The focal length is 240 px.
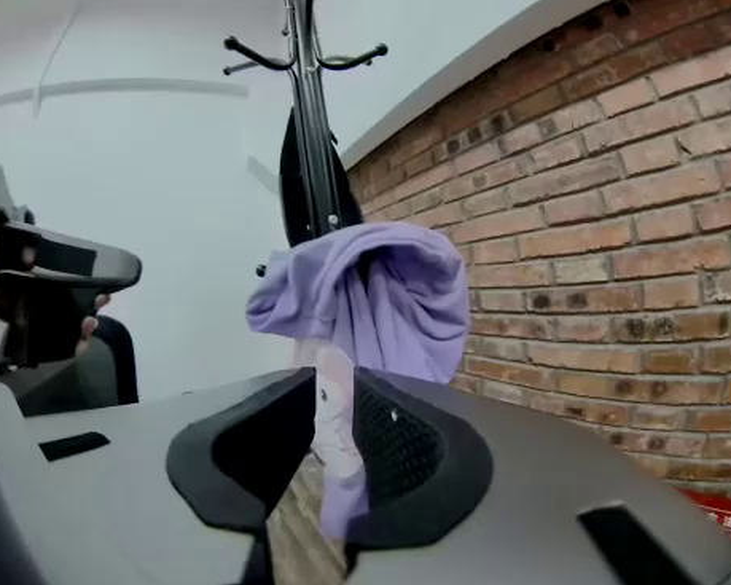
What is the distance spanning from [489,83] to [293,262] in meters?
0.625

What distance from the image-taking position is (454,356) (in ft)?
0.674

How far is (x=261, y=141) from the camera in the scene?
964mm

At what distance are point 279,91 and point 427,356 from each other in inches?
61.47

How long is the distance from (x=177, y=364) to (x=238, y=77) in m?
1.559

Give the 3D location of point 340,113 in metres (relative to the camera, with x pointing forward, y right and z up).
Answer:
(0.666, -0.071, 0.593)

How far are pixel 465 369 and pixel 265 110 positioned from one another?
147.3cm

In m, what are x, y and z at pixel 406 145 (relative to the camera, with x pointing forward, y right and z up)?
(0.668, 0.142, 0.452)

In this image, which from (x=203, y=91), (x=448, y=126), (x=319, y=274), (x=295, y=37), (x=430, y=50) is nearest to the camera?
(x=319, y=274)

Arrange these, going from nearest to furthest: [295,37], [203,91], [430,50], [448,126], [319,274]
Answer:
1. [319,274]
2. [295,37]
3. [430,50]
4. [448,126]
5. [203,91]

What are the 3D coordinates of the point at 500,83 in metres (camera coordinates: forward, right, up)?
(0.400, 0.333, 0.457)

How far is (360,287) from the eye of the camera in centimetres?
19.5

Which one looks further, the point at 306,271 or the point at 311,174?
the point at 311,174

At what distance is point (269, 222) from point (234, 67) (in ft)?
2.750

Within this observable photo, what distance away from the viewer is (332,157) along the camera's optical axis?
29.2 cm

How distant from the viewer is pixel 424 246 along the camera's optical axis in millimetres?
174

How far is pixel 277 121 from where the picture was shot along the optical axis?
1023 mm

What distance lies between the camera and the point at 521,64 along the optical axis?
347 millimetres

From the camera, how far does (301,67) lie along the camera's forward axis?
0.262m

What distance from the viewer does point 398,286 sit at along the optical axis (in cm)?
19.9

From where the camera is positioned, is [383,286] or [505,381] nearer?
[383,286]

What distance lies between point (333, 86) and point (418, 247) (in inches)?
33.64

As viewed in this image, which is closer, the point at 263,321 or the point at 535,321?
the point at 263,321
